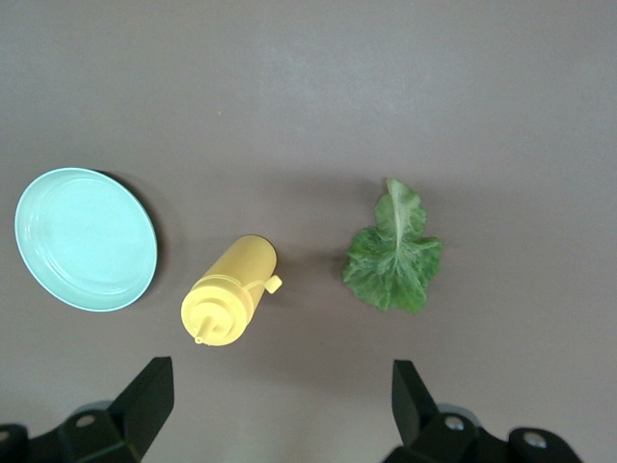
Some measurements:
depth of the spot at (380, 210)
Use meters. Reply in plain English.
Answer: In camera coordinates, the spot at (380, 210) has a depth of 0.452 m.
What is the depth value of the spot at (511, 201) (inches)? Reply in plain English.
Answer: The depth of the spot at (511, 201) is 17.3 in.
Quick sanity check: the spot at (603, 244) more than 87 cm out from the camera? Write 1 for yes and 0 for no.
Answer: 0
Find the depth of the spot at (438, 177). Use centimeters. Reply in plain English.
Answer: Relative to the camera, the spot at (438, 177) sits at a depth of 44.1 cm.
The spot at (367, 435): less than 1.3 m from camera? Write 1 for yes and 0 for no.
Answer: 1
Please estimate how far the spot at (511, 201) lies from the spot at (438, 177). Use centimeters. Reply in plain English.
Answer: The distance separating the spot at (511, 201) and the spot at (438, 177) is roughly 9.1 cm.
